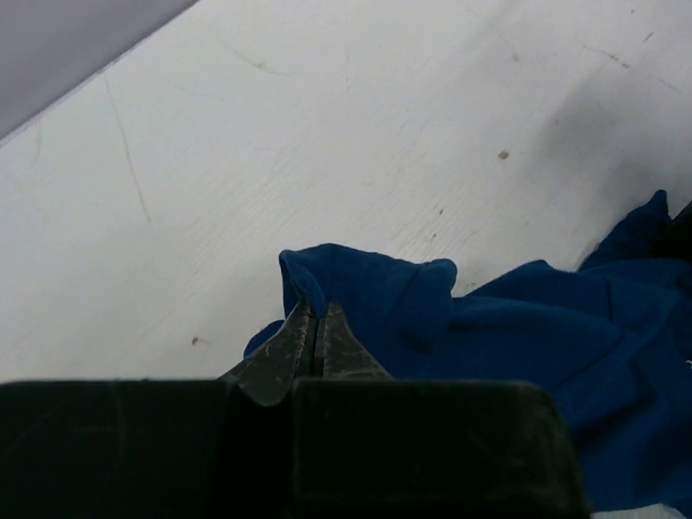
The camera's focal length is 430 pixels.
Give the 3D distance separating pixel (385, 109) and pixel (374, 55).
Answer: distance from pixel (385, 109) to pixel (374, 55) is roughly 0.042 m
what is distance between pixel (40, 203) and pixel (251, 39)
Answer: A straight line from pixel (40, 203) to pixel (251, 39) would be 0.164 m long.
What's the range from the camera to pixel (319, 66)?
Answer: The range from the camera to pixel (319, 66) is 0.272 m.
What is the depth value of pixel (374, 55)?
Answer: Measured from the camera, pixel (374, 55) is 0.275 m away.
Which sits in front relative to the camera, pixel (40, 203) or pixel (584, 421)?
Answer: Out of pixel (40, 203) and pixel (584, 421), closest to the camera is pixel (584, 421).
